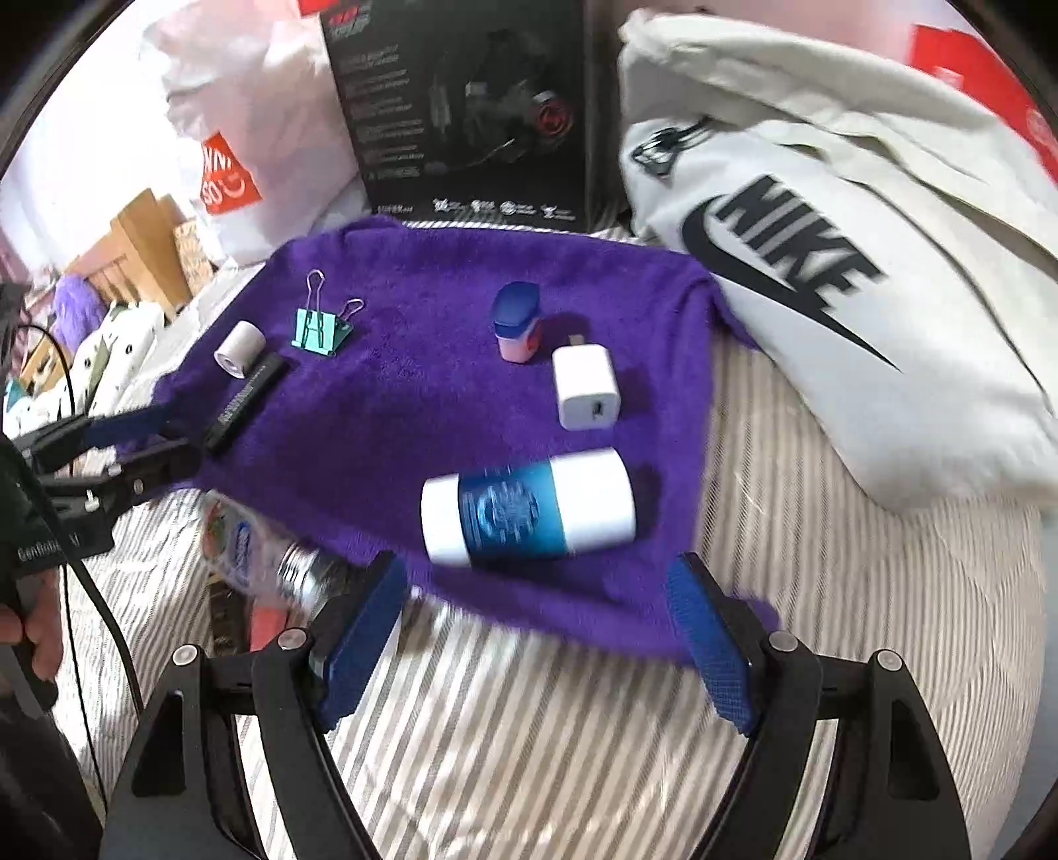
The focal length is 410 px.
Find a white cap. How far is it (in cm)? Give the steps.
Pixel: (593, 488)
Edge pixels: (585, 452), (605, 546)
Span in pixels = √((605 − 585)² + (546 − 452)²) = 96 px
Physical span ≈ 3.5 cm
Depth = focal length × physical span ÷ span in pixels = 410 × 3.5 ÷ 96 = 14.9 cm
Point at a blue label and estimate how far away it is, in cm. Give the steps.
Pixel: (508, 512)
Edge pixels: (461, 524), (557, 508)
Span in pixels = √((557 − 461)² + (524 − 508)²) = 97 px
Physical span ≈ 3.4 cm
Depth = focal length × physical span ÷ span in pixels = 410 × 3.4 ÷ 97 = 14.4 cm
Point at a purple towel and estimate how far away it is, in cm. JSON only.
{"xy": [416, 398], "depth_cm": 20.8}
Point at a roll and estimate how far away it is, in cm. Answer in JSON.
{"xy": [240, 350], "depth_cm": 21.8}
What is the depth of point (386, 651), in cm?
14.8
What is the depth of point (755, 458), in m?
0.184
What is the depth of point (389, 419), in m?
0.203
